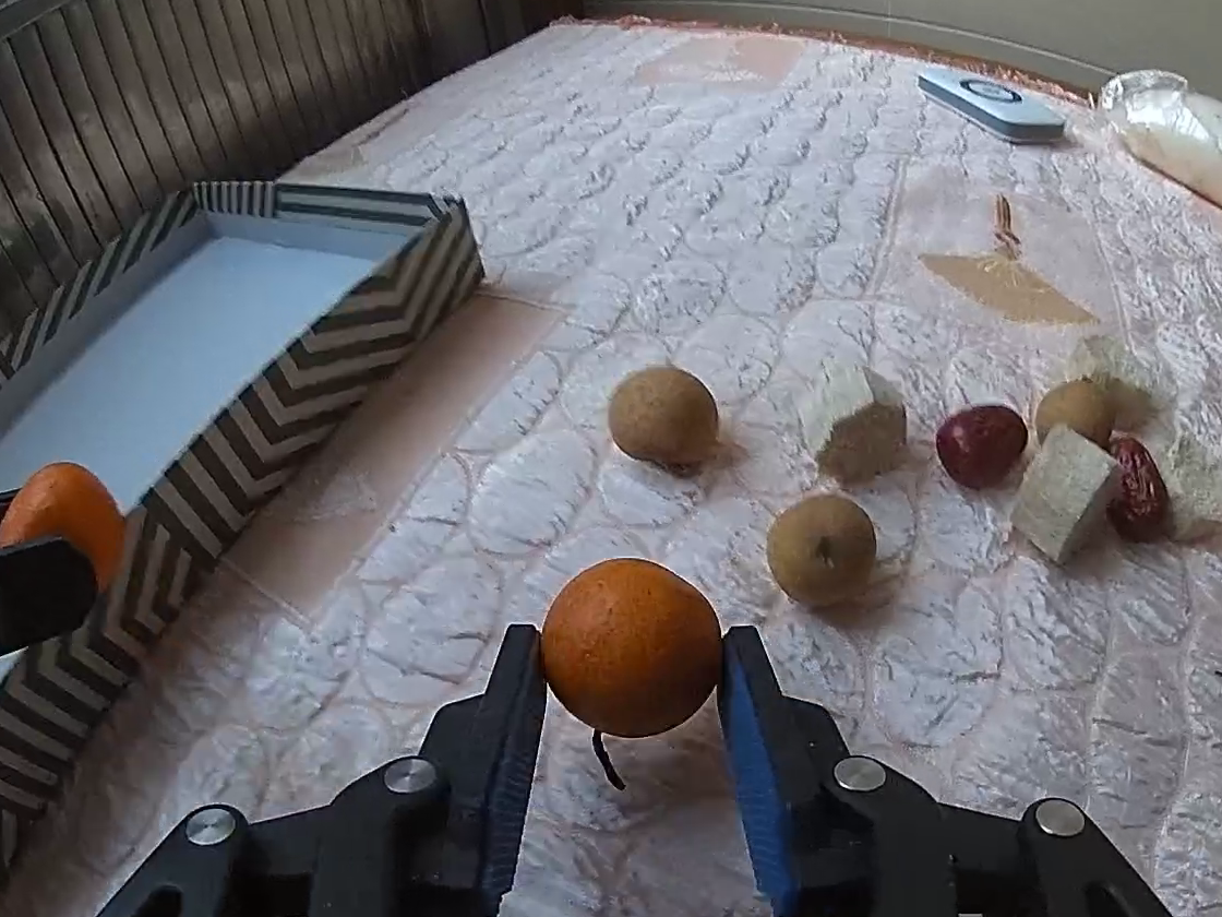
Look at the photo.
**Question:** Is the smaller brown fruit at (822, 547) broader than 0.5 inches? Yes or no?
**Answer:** yes

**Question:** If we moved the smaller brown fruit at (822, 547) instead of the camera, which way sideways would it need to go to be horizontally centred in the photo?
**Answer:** left

